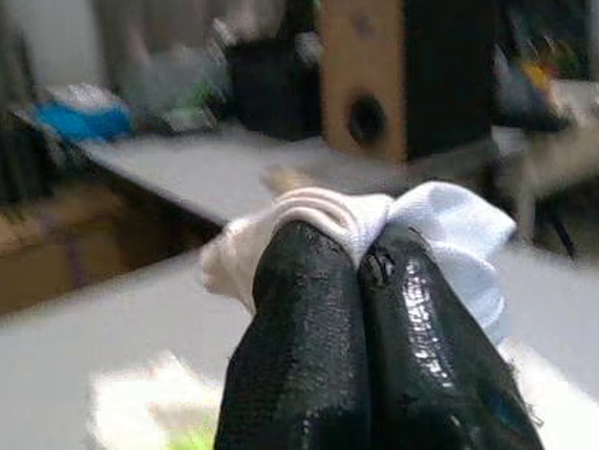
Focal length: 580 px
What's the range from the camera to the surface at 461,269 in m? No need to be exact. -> 0.11 meters
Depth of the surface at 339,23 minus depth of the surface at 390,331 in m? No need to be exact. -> 0.95 meters
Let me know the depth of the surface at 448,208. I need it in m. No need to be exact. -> 0.11 meters
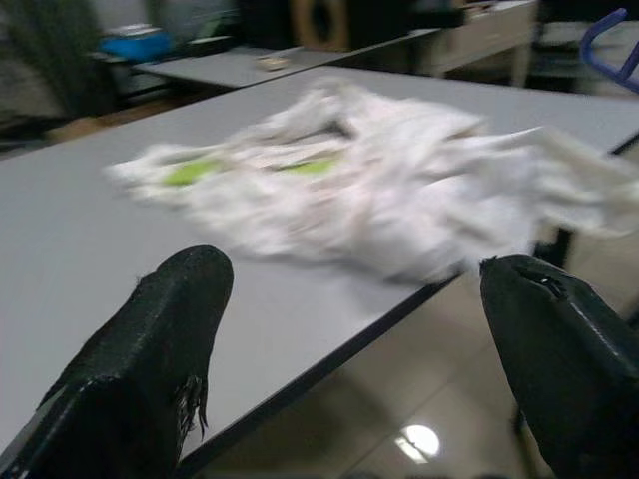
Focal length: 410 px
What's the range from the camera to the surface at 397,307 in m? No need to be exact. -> 0.27 meters
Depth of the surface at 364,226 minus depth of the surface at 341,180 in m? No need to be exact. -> -0.07 meters
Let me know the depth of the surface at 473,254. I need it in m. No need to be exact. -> 0.30 meters
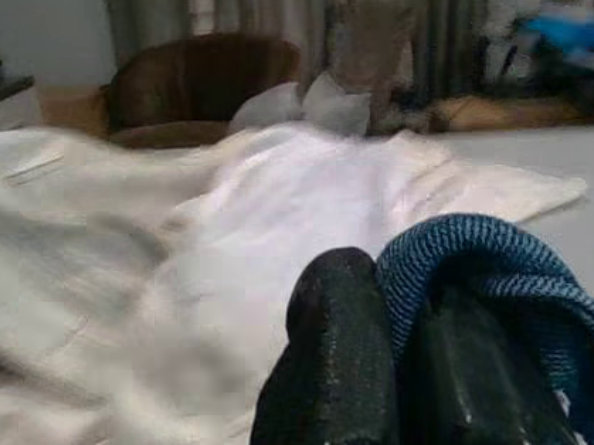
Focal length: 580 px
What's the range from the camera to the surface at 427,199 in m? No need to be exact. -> 0.58 meters
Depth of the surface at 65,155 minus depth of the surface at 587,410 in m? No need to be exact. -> 0.33 meters
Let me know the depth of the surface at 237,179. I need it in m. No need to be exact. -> 0.36 meters
